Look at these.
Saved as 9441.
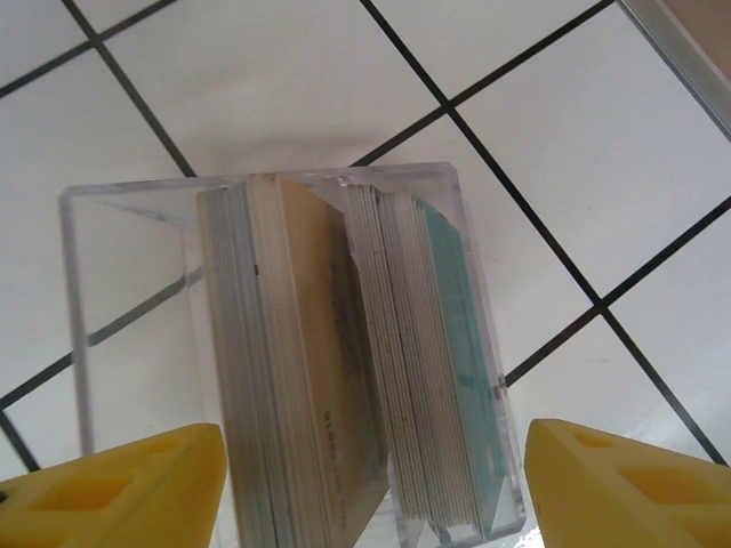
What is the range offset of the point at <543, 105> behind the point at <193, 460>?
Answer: 0.109 meters
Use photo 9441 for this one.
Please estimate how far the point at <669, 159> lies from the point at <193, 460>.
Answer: 0.210 meters
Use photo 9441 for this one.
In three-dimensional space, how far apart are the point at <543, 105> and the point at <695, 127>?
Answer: 0.068 meters
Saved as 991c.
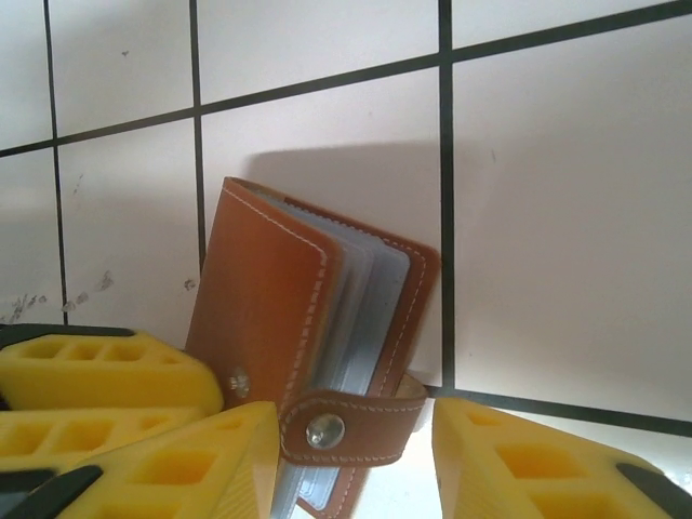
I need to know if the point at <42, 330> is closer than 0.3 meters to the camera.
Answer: yes
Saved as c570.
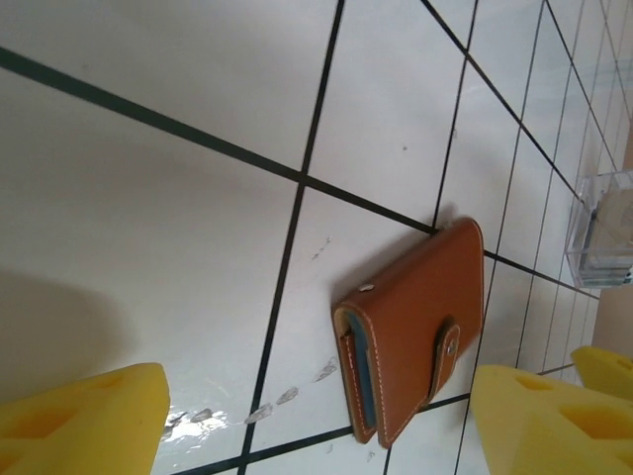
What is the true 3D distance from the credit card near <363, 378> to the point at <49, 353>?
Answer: 0.116 meters
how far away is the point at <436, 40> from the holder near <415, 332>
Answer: 0.141 meters
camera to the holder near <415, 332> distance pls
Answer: 0.179 meters
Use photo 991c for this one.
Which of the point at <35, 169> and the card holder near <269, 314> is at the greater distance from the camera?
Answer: the point at <35, 169>
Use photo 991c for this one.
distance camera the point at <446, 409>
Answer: 0.083 meters
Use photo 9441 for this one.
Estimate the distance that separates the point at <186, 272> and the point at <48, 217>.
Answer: 0.055 meters
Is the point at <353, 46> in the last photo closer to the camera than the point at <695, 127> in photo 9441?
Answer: yes
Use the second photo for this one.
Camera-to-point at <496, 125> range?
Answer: 0.118 meters
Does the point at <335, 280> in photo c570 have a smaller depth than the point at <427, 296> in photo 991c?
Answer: no
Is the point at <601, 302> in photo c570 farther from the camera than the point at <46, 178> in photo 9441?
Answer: yes
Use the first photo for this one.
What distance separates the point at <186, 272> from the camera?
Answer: 0.166 meters
